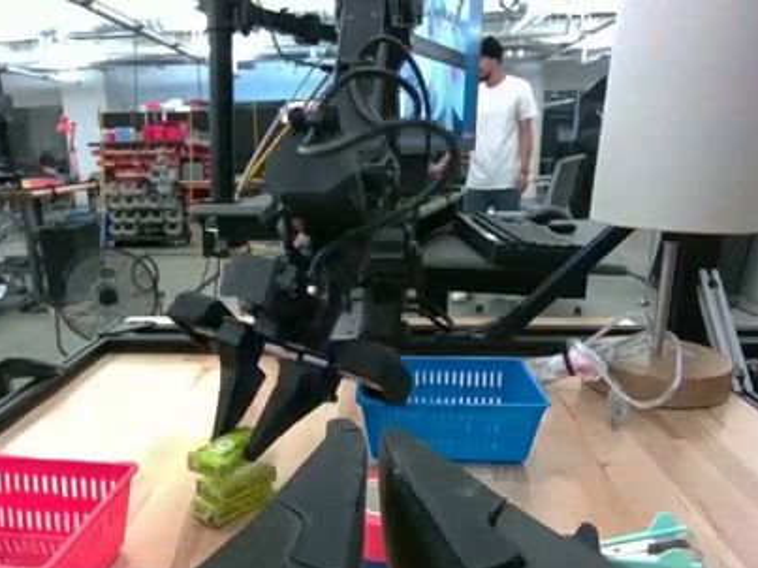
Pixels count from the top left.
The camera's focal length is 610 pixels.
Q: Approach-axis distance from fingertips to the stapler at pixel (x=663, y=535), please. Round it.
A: 22 cm
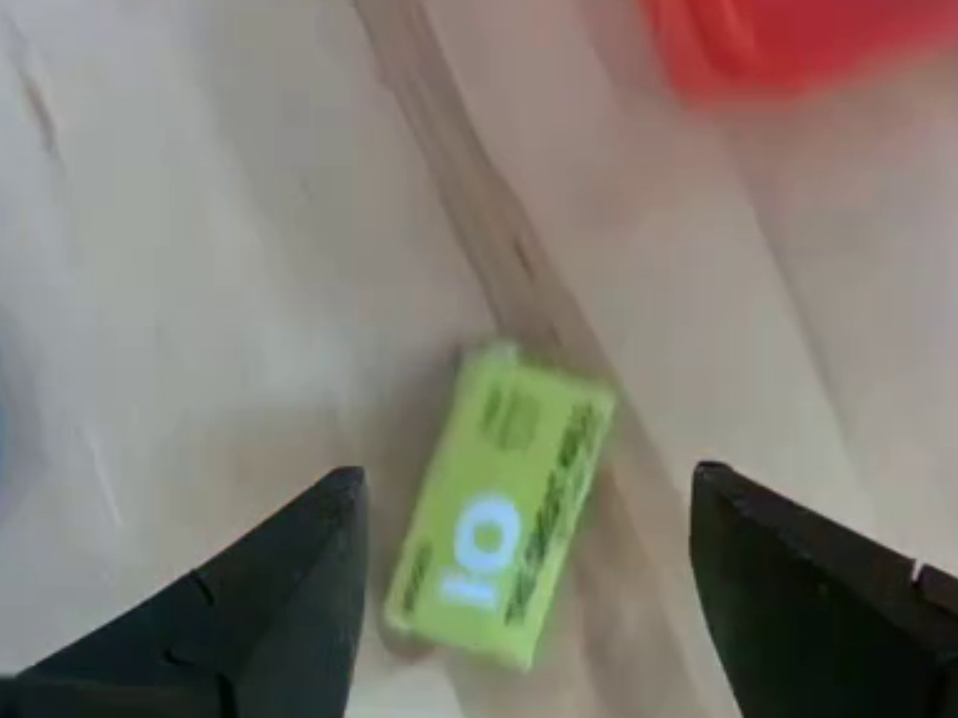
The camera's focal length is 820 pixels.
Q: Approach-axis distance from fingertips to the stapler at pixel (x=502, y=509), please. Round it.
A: 3 cm
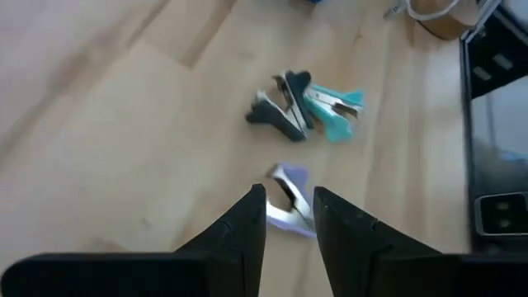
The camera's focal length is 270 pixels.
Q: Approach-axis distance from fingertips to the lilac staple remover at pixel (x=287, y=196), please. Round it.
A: 9 cm
